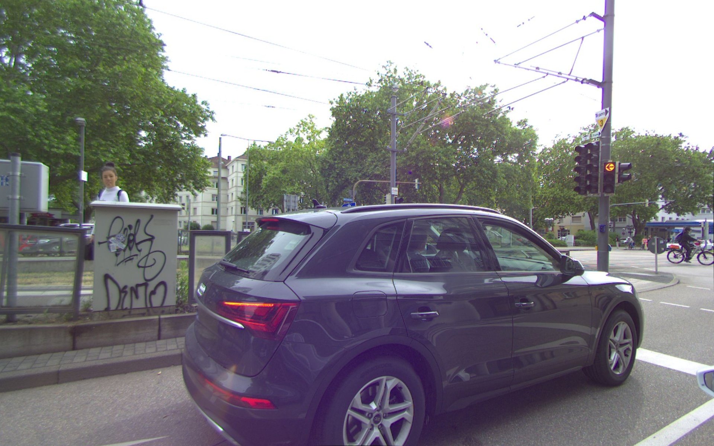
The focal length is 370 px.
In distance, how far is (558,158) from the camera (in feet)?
236

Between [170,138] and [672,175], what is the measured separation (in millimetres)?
70748

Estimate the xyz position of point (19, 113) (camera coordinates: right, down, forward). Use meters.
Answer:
(-20.12, -6.37, 21.65)

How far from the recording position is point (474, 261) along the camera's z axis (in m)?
2.71

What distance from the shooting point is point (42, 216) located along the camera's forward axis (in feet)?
168

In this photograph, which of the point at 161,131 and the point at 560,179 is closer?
the point at 161,131

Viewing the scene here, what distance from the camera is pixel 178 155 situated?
1207 inches

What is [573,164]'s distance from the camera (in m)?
10.1

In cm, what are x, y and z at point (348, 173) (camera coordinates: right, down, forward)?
(-139, -605, 4414)

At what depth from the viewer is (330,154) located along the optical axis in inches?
1778

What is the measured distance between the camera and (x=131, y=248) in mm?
4095

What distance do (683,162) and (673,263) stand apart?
181 feet

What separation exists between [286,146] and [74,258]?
51726 mm

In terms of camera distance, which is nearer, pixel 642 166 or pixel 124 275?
pixel 124 275

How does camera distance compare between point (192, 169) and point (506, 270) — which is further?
point (192, 169)

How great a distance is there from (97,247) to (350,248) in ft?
10.7

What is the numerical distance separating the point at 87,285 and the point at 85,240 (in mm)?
532

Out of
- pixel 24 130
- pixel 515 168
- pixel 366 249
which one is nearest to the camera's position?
pixel 366 249

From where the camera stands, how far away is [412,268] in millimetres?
3603

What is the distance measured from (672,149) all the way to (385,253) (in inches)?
3011

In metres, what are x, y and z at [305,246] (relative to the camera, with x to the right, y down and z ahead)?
(-0.32, 0.12, 2.13)

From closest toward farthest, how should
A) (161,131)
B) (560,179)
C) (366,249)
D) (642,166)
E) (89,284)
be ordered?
(366,249) < (89,284) < (161,131) < (642,166) < (560,179)

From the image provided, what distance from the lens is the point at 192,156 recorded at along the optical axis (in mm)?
31157
